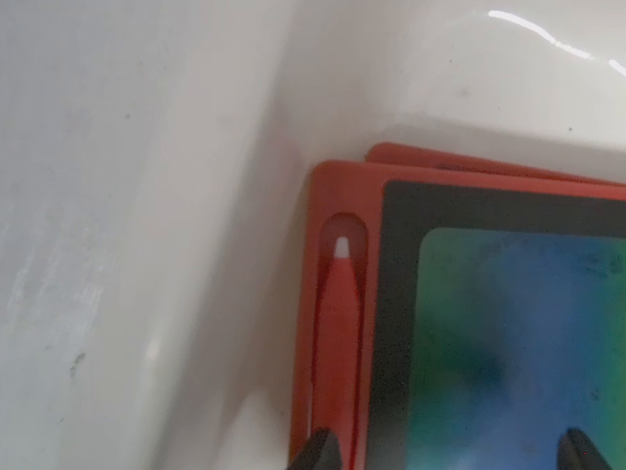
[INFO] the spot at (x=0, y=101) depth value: 10.9 centimetres
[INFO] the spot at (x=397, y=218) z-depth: 9.9 centimetres
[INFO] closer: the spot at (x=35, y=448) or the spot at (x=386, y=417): the spot at (x=386, y=417)
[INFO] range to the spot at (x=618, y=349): 10.6 centimetres
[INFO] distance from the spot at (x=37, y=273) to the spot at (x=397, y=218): 8.0 centimetres
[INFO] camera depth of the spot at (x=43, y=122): 11.0 centimetres
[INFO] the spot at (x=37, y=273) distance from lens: 11.6 centimetres
